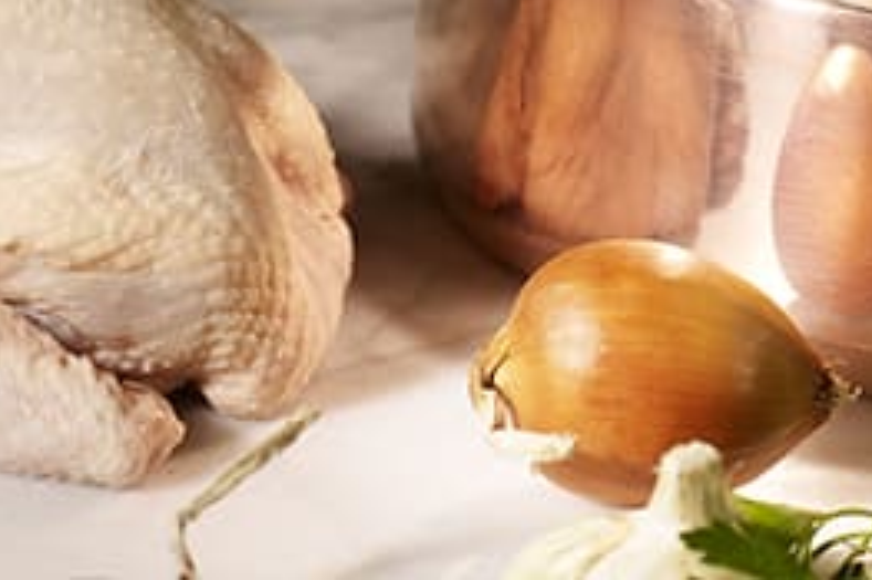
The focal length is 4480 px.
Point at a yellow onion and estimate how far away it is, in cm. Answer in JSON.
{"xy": [644, 369], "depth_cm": 77.5}
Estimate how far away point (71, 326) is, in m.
0.78
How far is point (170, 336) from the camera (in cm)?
78.4
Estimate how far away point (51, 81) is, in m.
0.78
